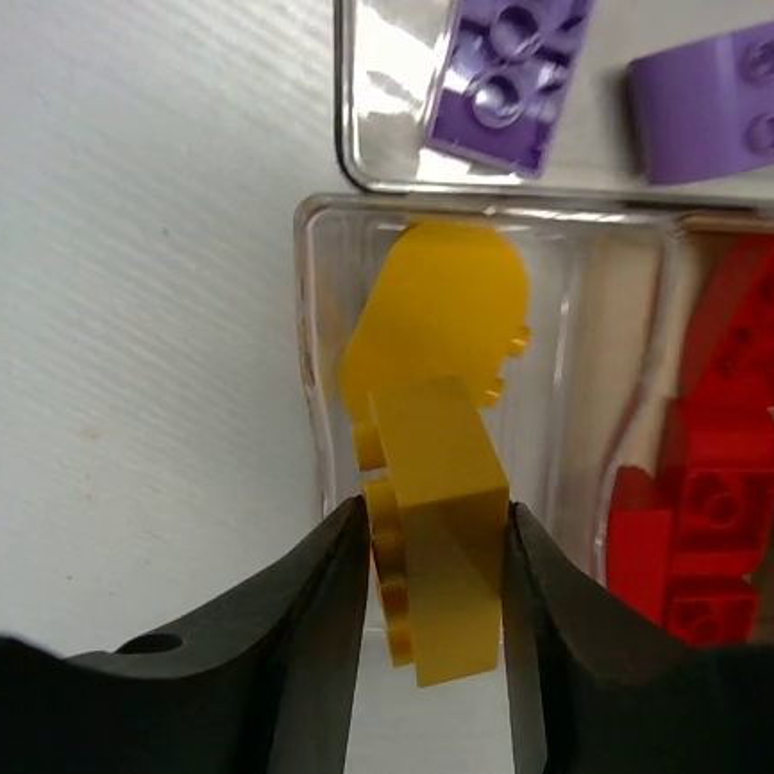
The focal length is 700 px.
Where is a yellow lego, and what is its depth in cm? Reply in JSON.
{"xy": [440, 501], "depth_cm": 13.1}
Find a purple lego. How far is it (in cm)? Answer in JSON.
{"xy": [771, 93], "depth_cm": 16.4}
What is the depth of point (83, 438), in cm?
21.5
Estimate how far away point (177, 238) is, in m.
0.198
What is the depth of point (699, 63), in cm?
16.3
